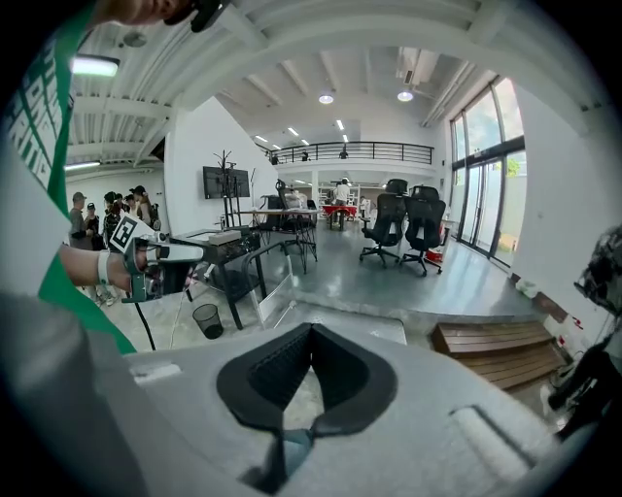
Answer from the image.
[request] depth from camera for the cart seen at (341, 315)
[cm] No need to be exact. Tell me briefly.
[reply] Roughly 127 cm.
[request] How much further away from here is the spot at pixel (231, 279) than the spot at pixel (235, 242)? [cm] No need to be exact. Answer in a sentence.
[reply] I'd say 36 cm.
[request] Which one is more in the foreground, the spot at pixel (327, 154) or the spot at pixel (203, 198)? Answer in a sentence.
[reply] The spot at pixel (203, 198) is closest.
[request] Give me the range from the camera to the spot at pixel (204, 167). [cm] No need to be exact. Answer in a sentence.
[reply] That's 239 cm.
[request] Please report the distance between the lens and the spot at pixel (232, 138). [cm] No need to be exact. Tell me briefly.
[reply] Around 293 cm.
[request] Estimate depth: the spot at pixel (337, 291). [cm] No need to be exact. Tell me briefly.
[reply] Around 146 cm.
[request] need distance the spot at pixel (203, 198) to the spot at pixel (231, 279)
[cm] No need to be exact. Tell me briefly.
[reply] Looks like 228 cm.
